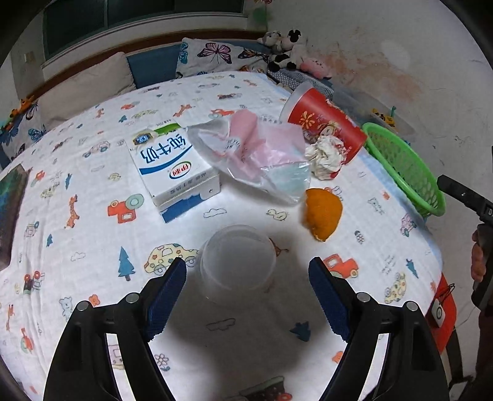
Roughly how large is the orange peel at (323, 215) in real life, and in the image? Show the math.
True span ≈ 4.8 cm
Endpoints: (323, 241), (324, 189)
Span in the image = √((324 − 323)² + (241 − 189)²) = 52 px
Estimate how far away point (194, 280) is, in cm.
14.3
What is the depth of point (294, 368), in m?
0.107
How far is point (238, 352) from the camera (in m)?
0.113
